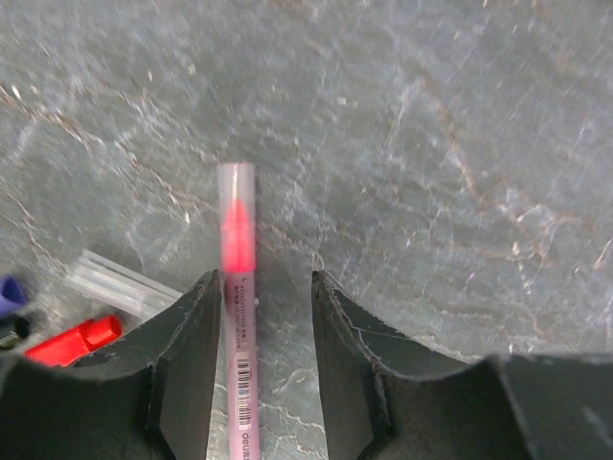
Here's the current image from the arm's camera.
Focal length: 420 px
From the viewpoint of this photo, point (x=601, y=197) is 0.169 m away.
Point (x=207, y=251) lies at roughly 0.157 m from the camera.
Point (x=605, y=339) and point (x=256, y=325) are 0.135 m apart.
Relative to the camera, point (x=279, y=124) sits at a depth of 0.158 m.
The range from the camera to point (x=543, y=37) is 0.165 m.
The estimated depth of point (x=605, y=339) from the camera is 0.172 m.
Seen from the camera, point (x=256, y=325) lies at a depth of 0.160 m.
